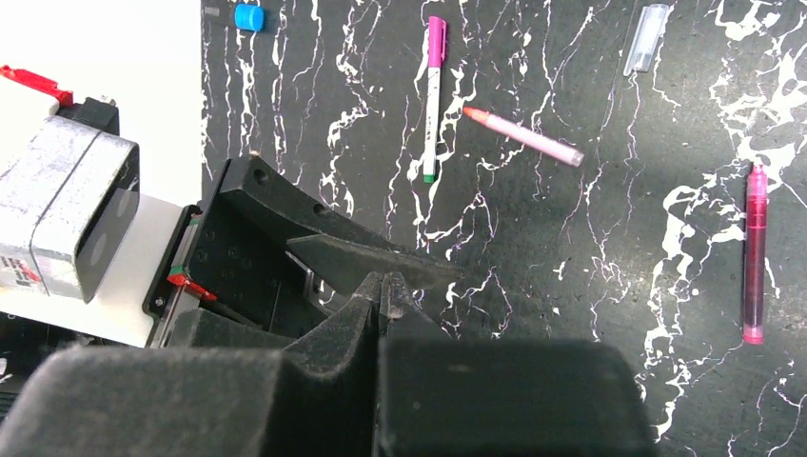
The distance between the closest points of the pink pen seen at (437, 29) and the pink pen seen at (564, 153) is 24 mm.
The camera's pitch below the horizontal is 55 degrees.
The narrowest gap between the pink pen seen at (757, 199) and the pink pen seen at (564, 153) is 102 mm.
